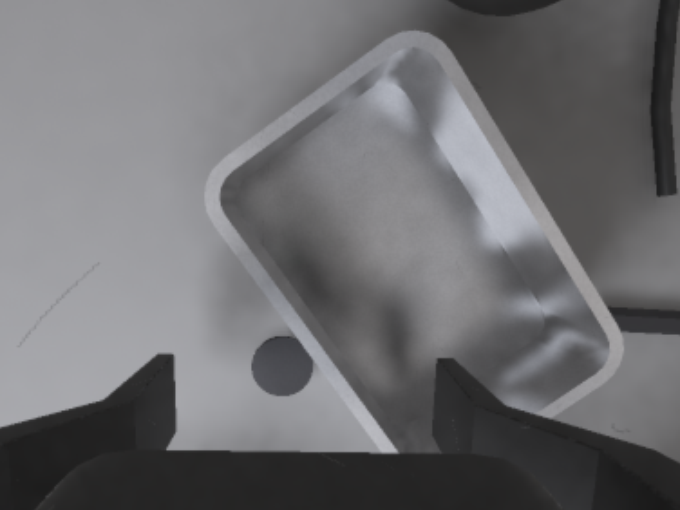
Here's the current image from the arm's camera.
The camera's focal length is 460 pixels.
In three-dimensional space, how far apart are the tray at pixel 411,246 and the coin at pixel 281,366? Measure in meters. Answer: 0.055 m.
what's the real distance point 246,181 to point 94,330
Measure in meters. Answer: 0.066 m.
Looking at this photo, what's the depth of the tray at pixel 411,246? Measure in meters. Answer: 0.144 m.
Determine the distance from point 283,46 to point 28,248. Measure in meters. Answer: 0.097 m.
